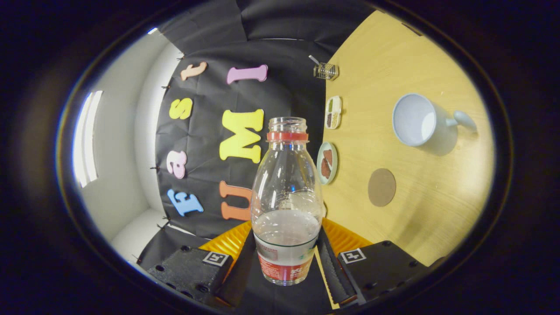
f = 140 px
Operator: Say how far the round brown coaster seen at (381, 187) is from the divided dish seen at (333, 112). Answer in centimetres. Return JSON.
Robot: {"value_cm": 45.4}
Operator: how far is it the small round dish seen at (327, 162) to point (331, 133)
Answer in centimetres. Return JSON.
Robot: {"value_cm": 16.9}
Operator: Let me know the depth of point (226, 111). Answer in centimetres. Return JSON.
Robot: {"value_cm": 83.0}
